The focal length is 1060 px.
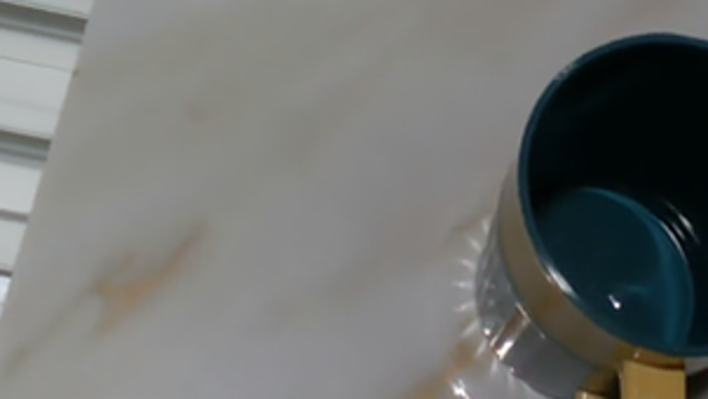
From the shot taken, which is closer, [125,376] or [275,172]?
[125,376]

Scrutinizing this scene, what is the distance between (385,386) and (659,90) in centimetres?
12.7

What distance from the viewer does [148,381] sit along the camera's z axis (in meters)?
0.337

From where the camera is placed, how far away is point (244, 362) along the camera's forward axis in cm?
33.9

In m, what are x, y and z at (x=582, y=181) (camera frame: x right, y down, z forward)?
(0.077, -0.006, 0.354)

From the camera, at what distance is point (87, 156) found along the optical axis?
1.185 feet

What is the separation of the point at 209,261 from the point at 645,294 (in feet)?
0.473

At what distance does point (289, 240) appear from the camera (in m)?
0.353

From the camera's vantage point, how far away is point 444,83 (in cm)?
37.2

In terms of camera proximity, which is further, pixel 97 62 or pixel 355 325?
pixel 97 62

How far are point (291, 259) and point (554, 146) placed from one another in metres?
0.094

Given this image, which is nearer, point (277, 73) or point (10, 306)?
point (10, 306)

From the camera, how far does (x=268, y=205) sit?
1.169 ft

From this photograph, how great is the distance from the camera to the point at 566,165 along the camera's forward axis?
13.47 inches

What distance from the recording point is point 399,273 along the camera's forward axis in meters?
0.349

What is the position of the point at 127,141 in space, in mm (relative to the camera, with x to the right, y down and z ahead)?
(-73, -18, 363)

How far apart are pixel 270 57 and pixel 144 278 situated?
87 mm

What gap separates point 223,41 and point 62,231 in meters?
0.083

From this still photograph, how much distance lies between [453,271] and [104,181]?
0.116 meters

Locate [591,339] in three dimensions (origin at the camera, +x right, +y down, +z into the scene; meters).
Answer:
(0.058, 0.034, 0.253)

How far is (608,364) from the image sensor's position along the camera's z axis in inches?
10.49
